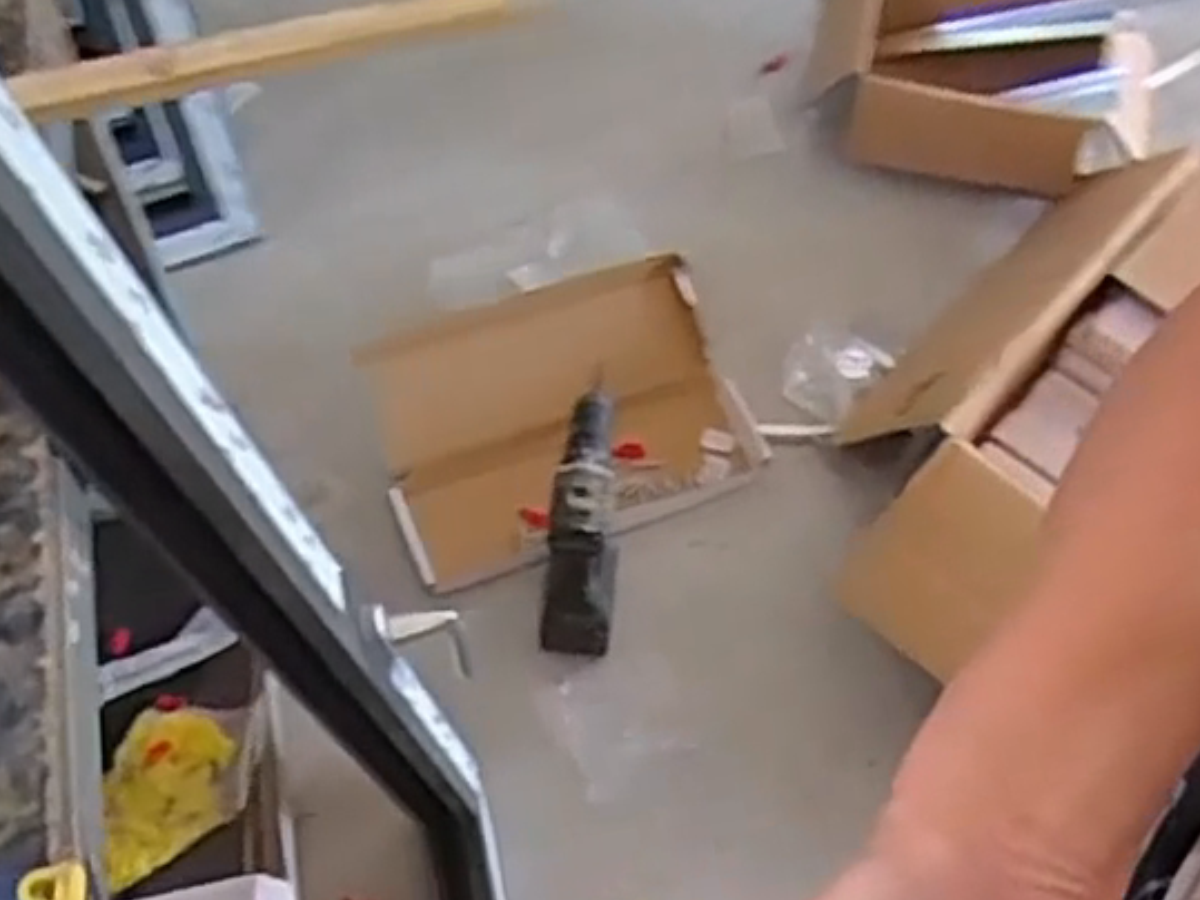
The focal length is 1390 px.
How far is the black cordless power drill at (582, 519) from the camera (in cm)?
142.0
